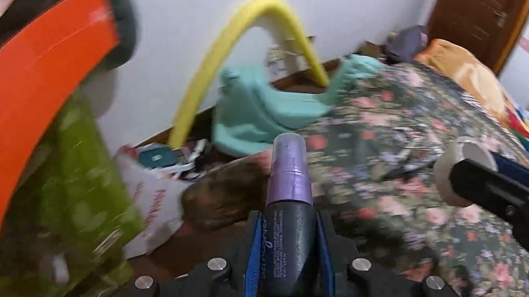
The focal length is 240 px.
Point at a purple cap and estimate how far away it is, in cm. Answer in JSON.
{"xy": [289, 176], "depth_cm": 11.8}
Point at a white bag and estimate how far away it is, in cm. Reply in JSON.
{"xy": [155, 195], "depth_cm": 58.1}
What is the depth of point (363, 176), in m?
0.341
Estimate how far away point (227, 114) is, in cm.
81.5
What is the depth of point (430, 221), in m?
0.284
